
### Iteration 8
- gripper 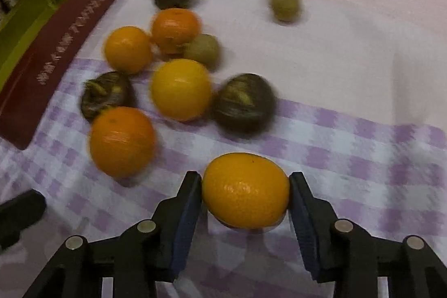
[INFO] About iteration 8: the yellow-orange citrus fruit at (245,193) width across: 1.5 in.

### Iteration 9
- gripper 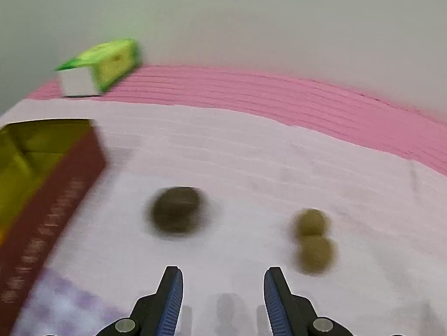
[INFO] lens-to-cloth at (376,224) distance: 7.6 in.
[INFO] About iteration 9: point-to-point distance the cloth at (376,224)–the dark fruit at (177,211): 6.2 in.
